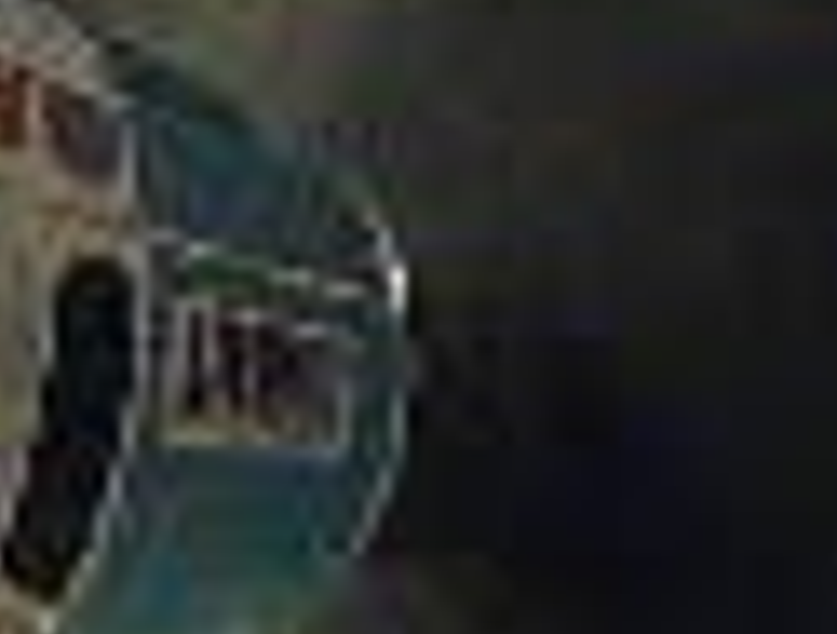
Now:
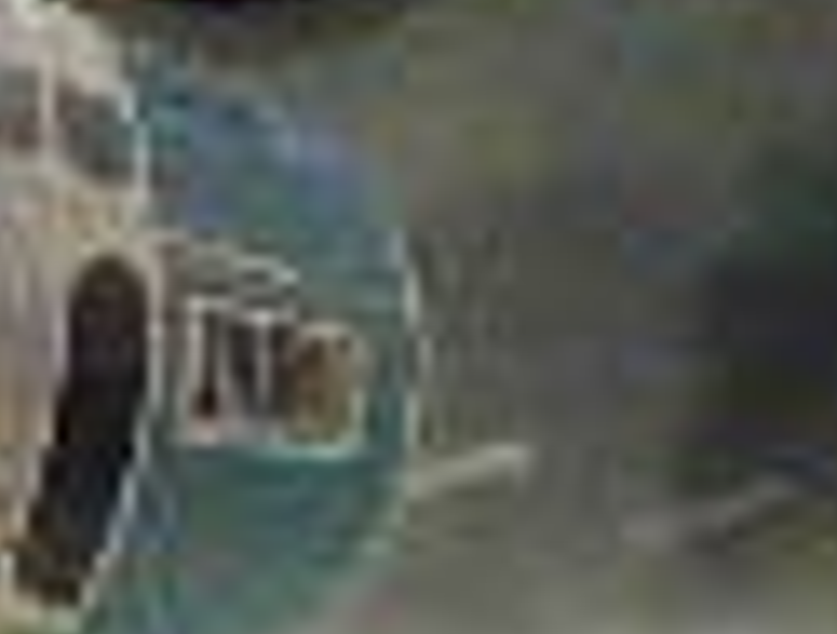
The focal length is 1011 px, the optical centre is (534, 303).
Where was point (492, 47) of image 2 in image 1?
[133, 27]
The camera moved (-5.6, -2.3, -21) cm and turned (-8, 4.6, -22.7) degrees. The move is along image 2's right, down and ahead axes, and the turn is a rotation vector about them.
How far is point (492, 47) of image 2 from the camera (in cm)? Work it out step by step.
In image 1: (133, 27)
Lens distortion: too large to triangulate
Depth ≈ 41.5 cm
